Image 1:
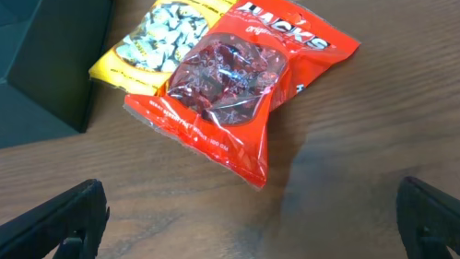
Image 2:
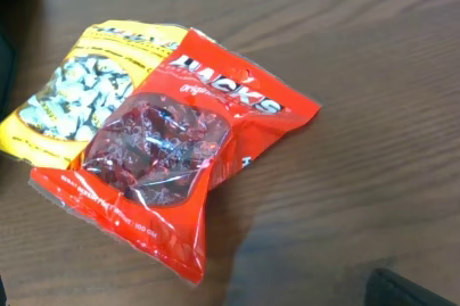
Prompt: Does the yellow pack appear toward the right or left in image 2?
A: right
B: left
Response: B

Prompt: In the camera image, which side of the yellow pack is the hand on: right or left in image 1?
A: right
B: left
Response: A

